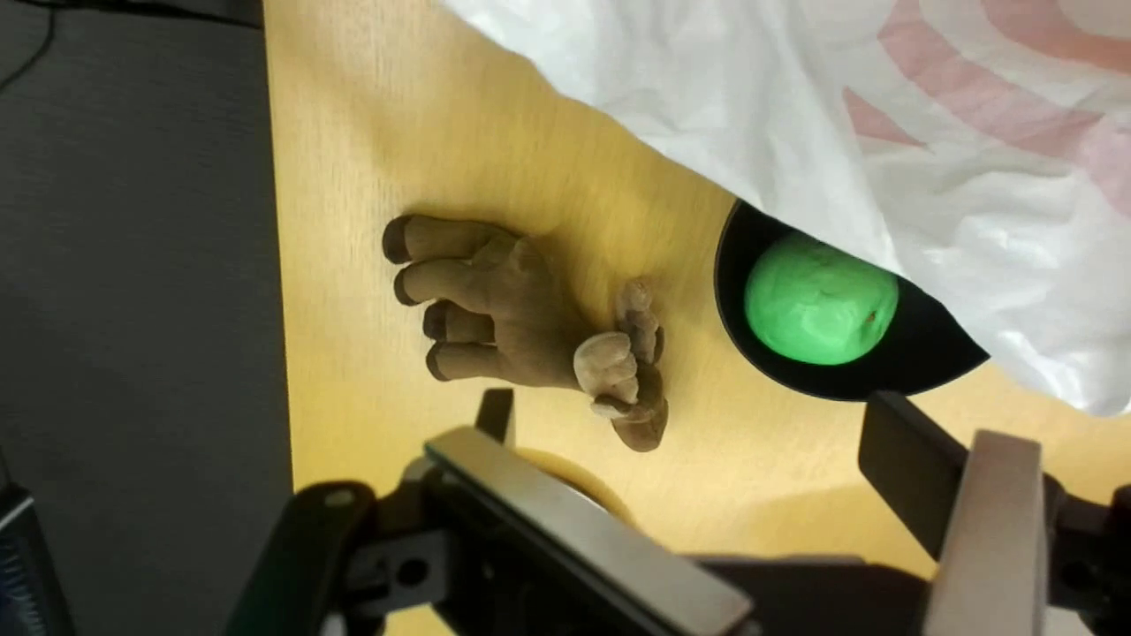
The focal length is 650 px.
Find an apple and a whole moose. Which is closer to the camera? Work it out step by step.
Apple: pixel (821, 299), depth ≈ 33.3 cm
Whole moose: pixel (522, 308), depth ≈ 40.8 cm
Depths: 33.3 < 40.8
Answer: apple
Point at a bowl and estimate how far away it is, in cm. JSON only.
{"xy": [928, 353], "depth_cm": 39.2}
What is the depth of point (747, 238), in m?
0.368
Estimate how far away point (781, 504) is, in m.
0.531
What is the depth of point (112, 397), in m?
2.088
